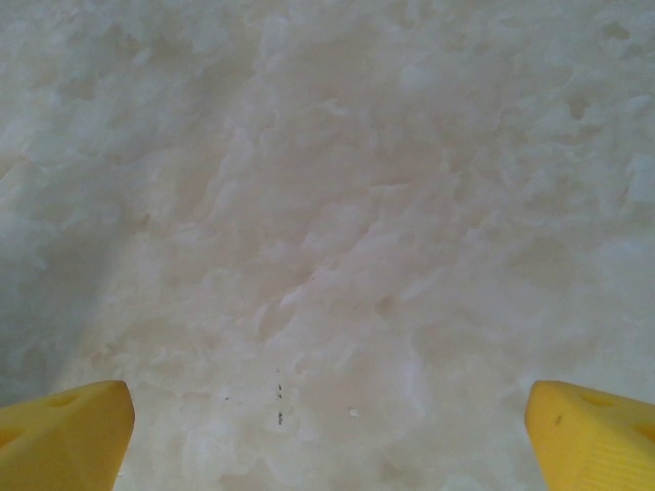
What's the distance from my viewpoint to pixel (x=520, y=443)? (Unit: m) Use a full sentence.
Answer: From the lens, pixel (x=520, y=443) is about 0.189 m away.
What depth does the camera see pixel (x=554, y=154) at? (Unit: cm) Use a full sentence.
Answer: From the lens, pixel (x=554, y=154) is about 21.3 cm away.
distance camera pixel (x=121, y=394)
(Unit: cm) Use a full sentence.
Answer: Seen from the camera, pixel (x=121, y=394) lies at a depth of 9.0 cm.
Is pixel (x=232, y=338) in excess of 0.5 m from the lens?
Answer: No.
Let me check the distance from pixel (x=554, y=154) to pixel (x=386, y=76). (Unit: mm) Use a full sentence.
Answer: The Euclidean distance from pixel (x=554, y=154) to pixel (x=386, y=76) measures 107 mm.
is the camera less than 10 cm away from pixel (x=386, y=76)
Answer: No.
